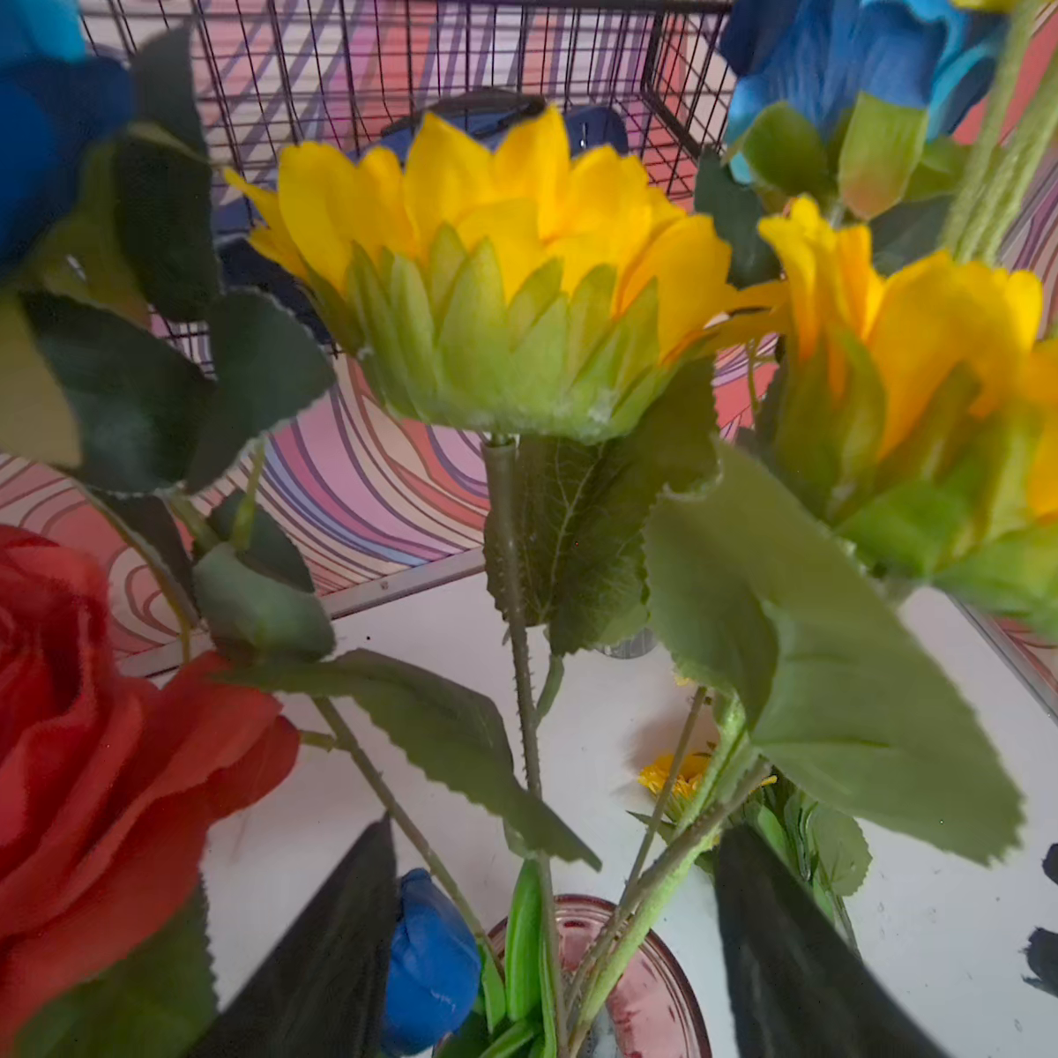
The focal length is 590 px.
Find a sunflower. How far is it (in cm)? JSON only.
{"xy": [517, 284], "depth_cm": 8.8}
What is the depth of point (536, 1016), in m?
0.194
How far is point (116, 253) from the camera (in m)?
0.084
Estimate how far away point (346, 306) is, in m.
0.094
